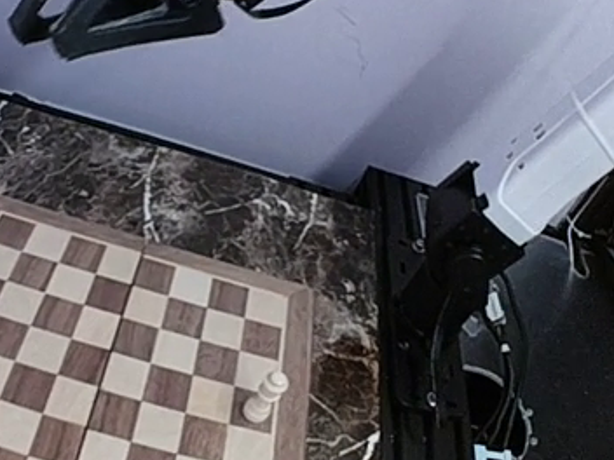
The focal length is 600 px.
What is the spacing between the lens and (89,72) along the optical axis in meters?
0.62

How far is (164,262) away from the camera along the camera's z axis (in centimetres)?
45.6

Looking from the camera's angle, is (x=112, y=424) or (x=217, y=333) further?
(x=217, y=333)

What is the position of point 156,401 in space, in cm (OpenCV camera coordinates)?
(-9.6, 11.3, 37.2)

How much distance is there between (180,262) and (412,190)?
33.3 cm

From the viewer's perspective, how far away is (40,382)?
34.7cm

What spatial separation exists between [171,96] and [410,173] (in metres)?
0.29

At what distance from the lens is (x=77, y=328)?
0.39m

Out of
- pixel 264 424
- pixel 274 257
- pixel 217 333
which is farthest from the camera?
pixel 274 257

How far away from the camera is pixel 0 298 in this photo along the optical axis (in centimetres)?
37.7

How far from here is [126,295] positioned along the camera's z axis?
1.381 feet

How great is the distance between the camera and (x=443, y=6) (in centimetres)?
57.3

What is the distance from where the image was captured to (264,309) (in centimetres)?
46.1

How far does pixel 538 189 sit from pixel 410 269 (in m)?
0.20

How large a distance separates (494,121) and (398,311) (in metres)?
0.28

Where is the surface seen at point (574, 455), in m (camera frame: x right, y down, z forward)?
(0.253, 0.207, 0.495)

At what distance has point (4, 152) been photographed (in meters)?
0.51

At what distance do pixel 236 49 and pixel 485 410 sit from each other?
430 mm

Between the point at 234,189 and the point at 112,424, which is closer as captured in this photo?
the point at 112,424

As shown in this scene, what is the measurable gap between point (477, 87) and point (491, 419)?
1.149ft

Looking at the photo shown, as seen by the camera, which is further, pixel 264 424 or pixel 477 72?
pixel 477 72

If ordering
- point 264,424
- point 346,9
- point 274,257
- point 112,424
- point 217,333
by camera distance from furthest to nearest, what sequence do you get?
point 346,9, point 274,257, point 217,333, point 264,424, point 112,424

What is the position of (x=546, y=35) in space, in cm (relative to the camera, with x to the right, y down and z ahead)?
(26.5, -20.4, 59.3)
